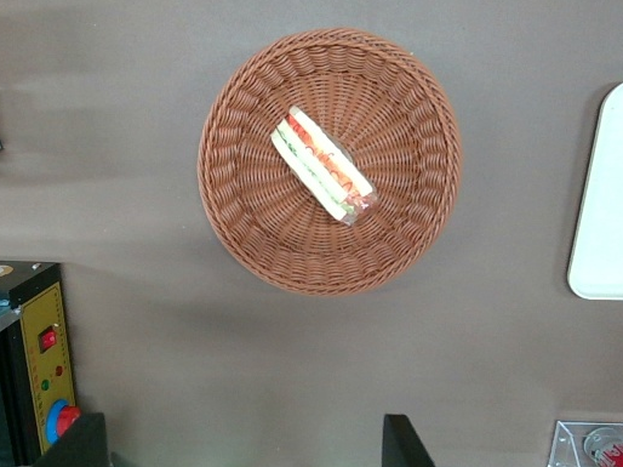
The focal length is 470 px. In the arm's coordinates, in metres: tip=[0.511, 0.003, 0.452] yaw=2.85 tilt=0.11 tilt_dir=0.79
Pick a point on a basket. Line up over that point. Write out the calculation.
Basket: at (244, 204)
Going straight down, the gripper lands at: (289, 220)
Error right in the picture ≈ -0.055 m
Error up in the picture ≈ 0.021 m
Picture right, in the arm's axes = (cos(yaw), sin(yaw)) = (cos(2.85), sin(2.85)) = (-0.958, 0.287)
Picture up, in the arm's axes = (-sin(yaw), cos(yaw)) = (-0.287, -0.958)
Move = error right × picture right + error up × picture up = -0.055 × (-0.958, 0.287) + 0.021 × (-0.287, -0.958) = (0.047, -0.036) m
New position = tip + move = (0.511, 0.003) + (0.047, -0.036) = (0.558, -0.033) m
Length of the move = √(0.047² + (-0.036)²) = 0.059 m
Lined up before the move (within 0.02 m)? 0.059 ≥ 0.02, so no
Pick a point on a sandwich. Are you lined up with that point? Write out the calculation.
Sandwich: at (321, 165)
Going straight down, the gripper lands at: (289, 220)
Error right in the picture ≈ 0.037 m
Error up in the picture ≈ 0.071 m
Picture right, in the arm's axes = (cos(yaw), sin(yaw)) = (cos(2.85), sin(2.85)) = (-0.958, 0.287)
Picture up, in the arm's axes = (-sin(yaw), cos(yaw)) = (-0.287, -0.958)
Move = error right × picture right + error up × picture up = 0.037 × (-0.958, 0.287) + 0.071 × (-0.287, -0.958) = (-0.056, -0.057) m
New position = tip + move = (0.511, 0.003) + (-0.056, -0.057) = (0.455, -0.054) m
Length of the move = √((-0.056)² + (-0.057)²) = 0.080 m
Lined up (within 0.02 m)? 0.080 ≥ 0.02, so no
